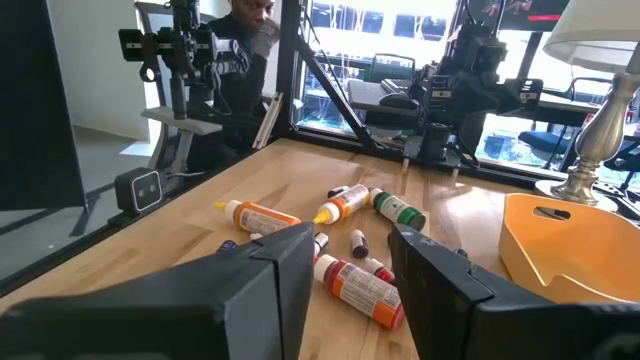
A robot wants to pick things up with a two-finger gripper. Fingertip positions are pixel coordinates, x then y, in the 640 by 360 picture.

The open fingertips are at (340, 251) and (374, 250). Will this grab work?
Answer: Yes

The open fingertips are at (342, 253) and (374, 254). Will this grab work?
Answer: Yes

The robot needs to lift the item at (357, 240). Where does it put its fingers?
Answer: [[341, 246], [371, 247]]

